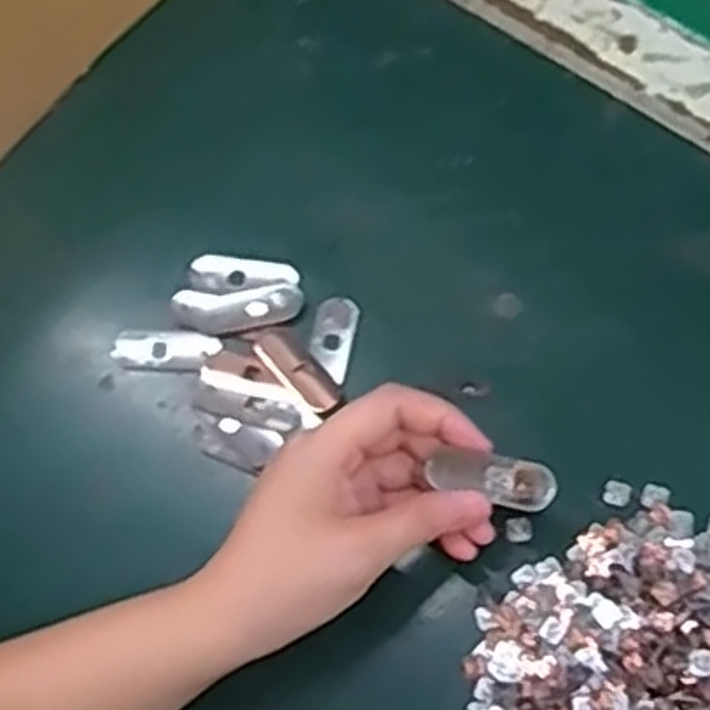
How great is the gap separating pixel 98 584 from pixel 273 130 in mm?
232

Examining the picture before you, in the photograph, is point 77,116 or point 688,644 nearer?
point 688,644

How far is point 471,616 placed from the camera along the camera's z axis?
421 millimetres

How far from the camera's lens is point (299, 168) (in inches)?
20.32

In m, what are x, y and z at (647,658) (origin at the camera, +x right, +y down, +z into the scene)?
(0.119, 0.123, 0.393)

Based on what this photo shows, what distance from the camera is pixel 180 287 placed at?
0.500 m

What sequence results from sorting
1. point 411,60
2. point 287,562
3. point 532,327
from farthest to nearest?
1. point 411,60
2. point 532,327
3. point 287,562

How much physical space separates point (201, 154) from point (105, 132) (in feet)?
0.166

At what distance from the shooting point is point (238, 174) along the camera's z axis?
0.517 m

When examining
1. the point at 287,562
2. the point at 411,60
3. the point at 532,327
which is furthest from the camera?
the point at 411,60

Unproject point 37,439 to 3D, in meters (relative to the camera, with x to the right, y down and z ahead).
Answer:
(-0.143, 0.041, 0.489)

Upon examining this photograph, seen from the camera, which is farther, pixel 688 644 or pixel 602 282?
pixel 602 282

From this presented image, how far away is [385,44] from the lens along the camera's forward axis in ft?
1.771

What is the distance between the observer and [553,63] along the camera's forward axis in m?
0.520

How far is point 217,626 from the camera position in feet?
1.255

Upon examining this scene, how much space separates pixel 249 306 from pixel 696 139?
8.99 inches

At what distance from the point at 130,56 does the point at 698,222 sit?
295mm

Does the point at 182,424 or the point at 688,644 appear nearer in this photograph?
the point at 688,644

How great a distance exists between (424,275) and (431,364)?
44 mm

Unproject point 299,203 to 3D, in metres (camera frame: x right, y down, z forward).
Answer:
(-0.024, -0.071, 0.509)

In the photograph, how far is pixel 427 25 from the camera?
0.541 m

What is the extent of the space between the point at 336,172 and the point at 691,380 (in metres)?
0.199

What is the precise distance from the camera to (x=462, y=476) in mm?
403
